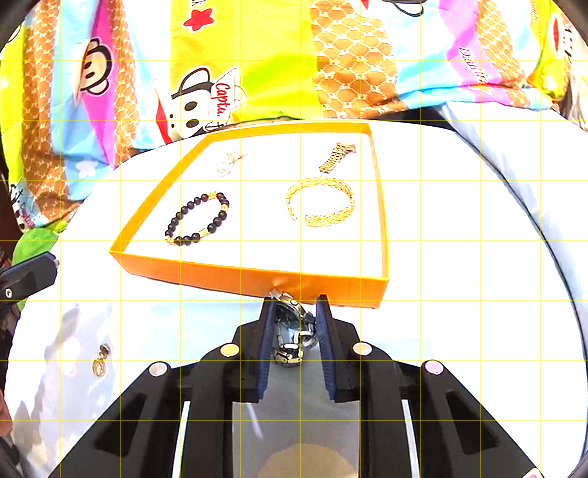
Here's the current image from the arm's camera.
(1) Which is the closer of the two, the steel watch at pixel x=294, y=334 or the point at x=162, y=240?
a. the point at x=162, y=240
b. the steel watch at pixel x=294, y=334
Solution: b
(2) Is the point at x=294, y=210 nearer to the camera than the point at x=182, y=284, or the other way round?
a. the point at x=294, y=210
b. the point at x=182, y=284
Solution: b
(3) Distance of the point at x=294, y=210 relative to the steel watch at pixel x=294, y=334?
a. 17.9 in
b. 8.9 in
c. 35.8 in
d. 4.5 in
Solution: d
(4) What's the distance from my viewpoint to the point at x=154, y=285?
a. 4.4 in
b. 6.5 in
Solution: b
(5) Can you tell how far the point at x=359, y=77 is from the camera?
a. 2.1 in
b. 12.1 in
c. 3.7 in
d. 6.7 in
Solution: b
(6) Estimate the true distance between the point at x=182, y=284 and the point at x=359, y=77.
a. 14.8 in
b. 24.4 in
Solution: a
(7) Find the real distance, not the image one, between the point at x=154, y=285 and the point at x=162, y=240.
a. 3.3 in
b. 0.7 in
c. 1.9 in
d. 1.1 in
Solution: c
